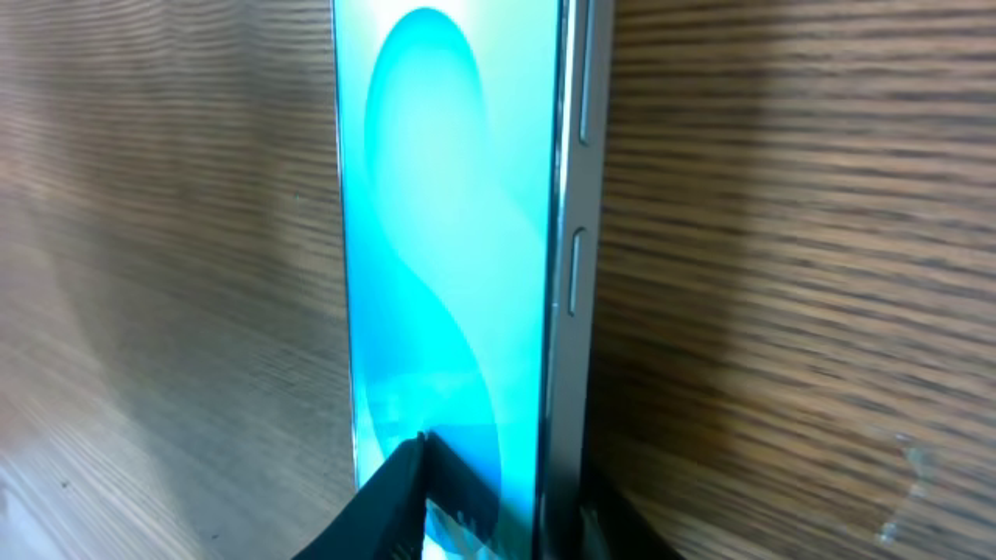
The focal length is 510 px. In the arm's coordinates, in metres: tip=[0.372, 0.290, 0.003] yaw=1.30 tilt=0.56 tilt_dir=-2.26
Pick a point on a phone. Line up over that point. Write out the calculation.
Phone: pixel (472, 77)
Going straight down, the gripper lands at: (492, 464)
Offset right in the image ≈ 0.002 m
Offset up in the image ≈ 0.067 m
Image right, in the arm's axes = (cos(yaw), sin(yaw)) = (cos(1.30), sin(1.30)) = (0.267, 0.964)
Image up, in the arm's axes = (-sin(yaw), cos(yaw)) = (-0.964, 0.267)
Move = offset right × image right + offset up × image up = 0.002 × (0.267, 0.964) + 0.067 × (-0.964, 0.267) = (-0.064, 0.020) m
Goal = tip + move = (0.372, 0.290) + (-0.064, 0.020) = (0.308, 0.310) m
Distance to move = √((-0.064)² + 0.020²) = 0.067 m
Lined up before the move (within 0.02 m)? 0.067 ≥ 0.02, so no
